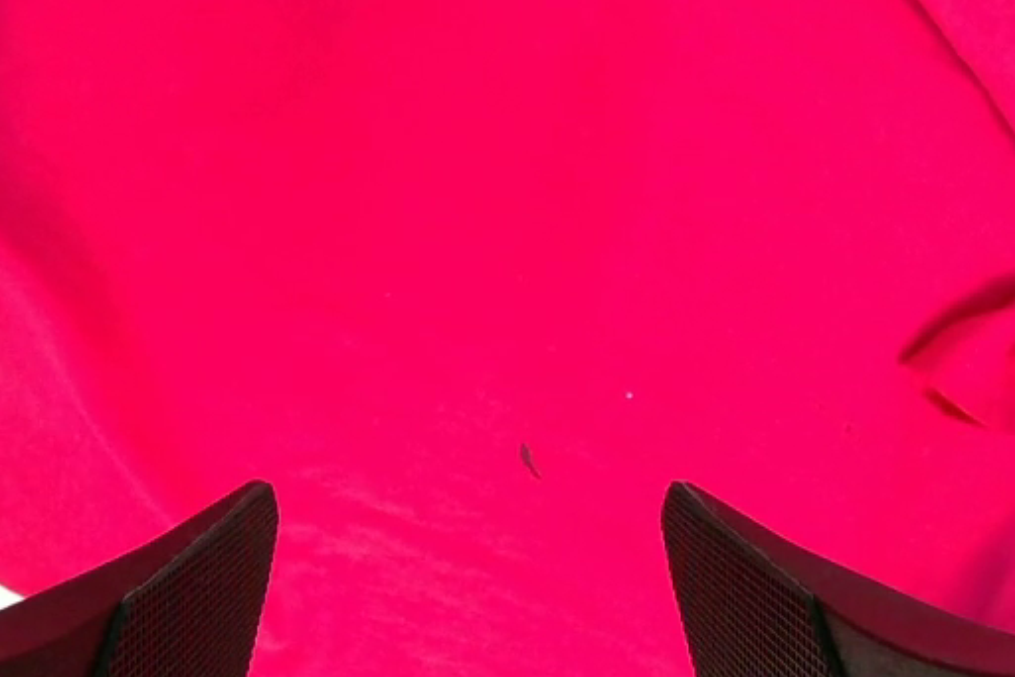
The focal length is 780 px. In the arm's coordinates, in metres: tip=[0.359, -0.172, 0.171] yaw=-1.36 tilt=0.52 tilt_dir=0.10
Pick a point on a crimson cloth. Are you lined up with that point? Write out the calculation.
Crimson cloth: at (471, 236)
Where the gripper would land: (444, 312)
Offset right in the image ≈ 0.010 m
Offset up in the image ≈ 0.028 m
Image right, in the arm's axes = (cos(yaw), sin(yaw)) = (cos(-1.36), sin(-1.36)) = (0.209, -0.978)
Image up, in the arm's axes = (-sin(yaw), cos(yaw)) = (0.978, 0.209)
Move = offset right × image right + offset up × image up = 0.010 × (0.209, -0.978) + 0.028 × (0.978, 0.209) = (0.029, -0.004) m
New position = tip + move = (0.359, -0.172) + (0.029, -0.004) = (0.388, -0.176) m
Distance to move = √(0.029² + (-0.004)²) = 0.029 m
Lined up (within 0.02 m)? 0.029 ≥ 0.02, so no
